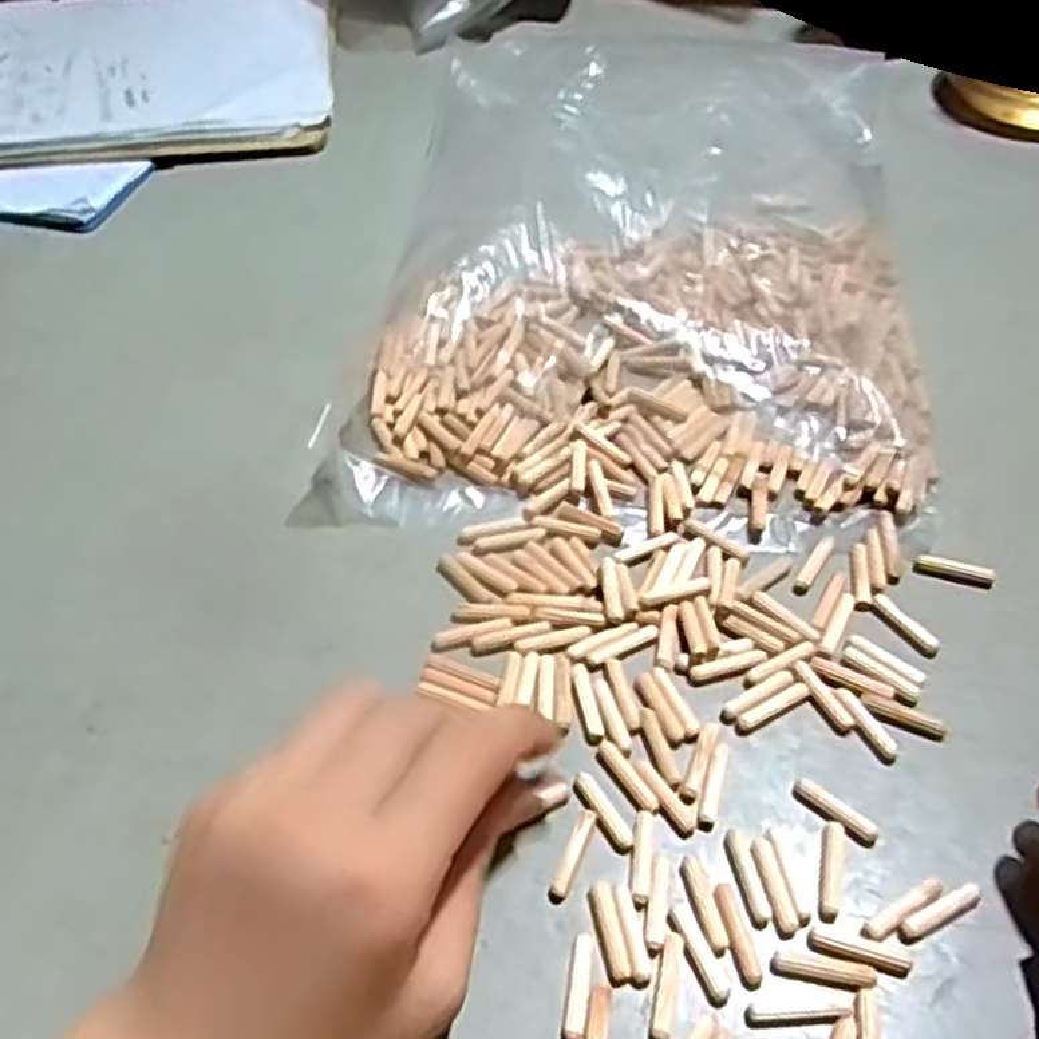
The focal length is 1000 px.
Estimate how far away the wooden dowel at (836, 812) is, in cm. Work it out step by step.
Endpoints: (793, 782), (877, 840)
Real size ~ 3.3 cm
Apparent size = sqrt((877 - 793)**2 + (840 - 782)**2) = 102 px
Distance = focal length * real size / apparent size = 1000 * 3.3 / 102 = 32.4 cm
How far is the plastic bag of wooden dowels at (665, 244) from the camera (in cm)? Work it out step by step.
Endpoints: (312, 474), (935, 474)
Real size ~ 31.2 cm
Apparent size = 935 - 312 = 623 px
Distance = focal length * real size / apparent size = 1000 * 31.2 / 623 = 50.1 cm
